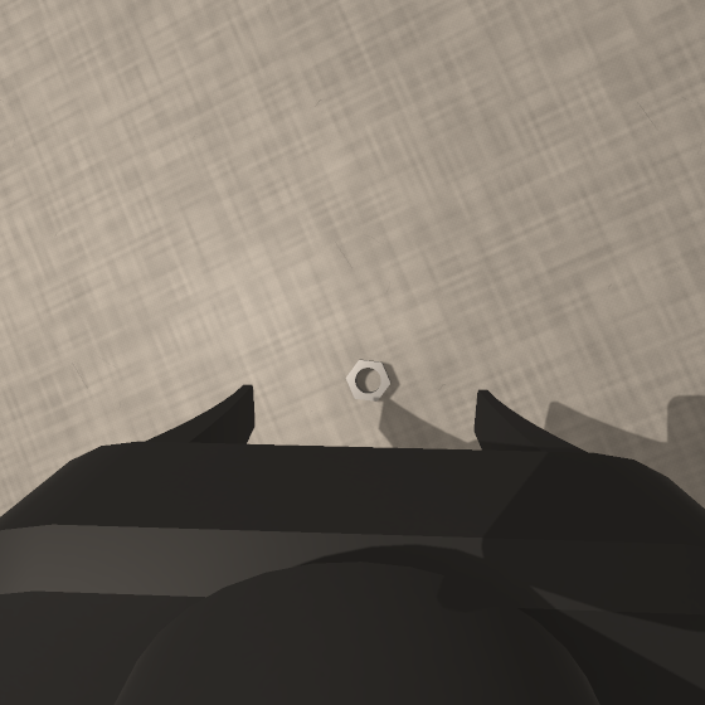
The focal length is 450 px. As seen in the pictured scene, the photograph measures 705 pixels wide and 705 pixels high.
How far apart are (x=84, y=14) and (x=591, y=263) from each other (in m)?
0.301

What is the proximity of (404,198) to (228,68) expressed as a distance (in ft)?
0.386

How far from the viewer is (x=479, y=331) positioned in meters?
0.223

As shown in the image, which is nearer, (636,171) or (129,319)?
(636,171)

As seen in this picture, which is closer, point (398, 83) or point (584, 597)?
point (584, 597)

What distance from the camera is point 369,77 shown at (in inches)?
9.01

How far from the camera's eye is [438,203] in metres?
0.225

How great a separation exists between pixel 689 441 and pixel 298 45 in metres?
0.276

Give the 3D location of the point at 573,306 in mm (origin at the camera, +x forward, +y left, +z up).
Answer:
(218, -108, 22)

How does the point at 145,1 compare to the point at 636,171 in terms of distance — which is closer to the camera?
the point at 636,171

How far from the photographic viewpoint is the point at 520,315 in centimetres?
22.1

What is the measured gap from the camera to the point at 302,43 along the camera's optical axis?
0.233 m

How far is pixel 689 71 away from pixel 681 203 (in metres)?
0.063

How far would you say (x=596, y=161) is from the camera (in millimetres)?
217

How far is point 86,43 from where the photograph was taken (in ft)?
0.808

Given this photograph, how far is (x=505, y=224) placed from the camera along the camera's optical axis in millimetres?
222

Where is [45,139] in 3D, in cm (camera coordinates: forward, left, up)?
(24.9, 17.1, 11.9)

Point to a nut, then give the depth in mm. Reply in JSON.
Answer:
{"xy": [354, 380], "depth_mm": 220}
